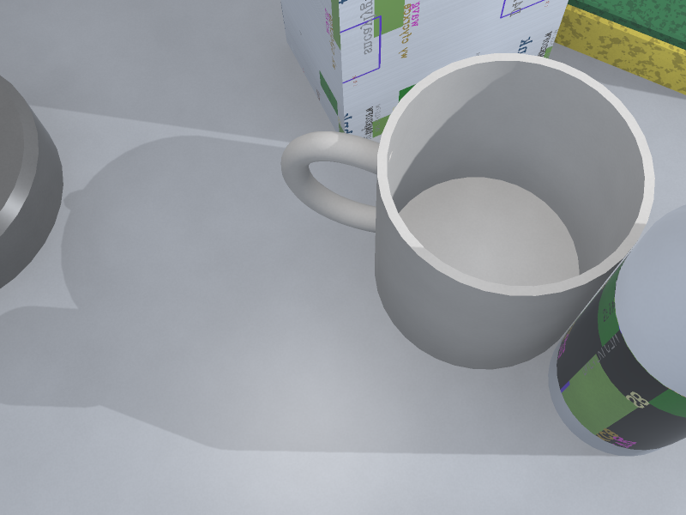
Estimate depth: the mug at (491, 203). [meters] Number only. 0.322
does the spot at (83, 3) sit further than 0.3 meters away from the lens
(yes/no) Yes.
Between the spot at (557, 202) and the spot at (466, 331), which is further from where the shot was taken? spot at (557, 202)
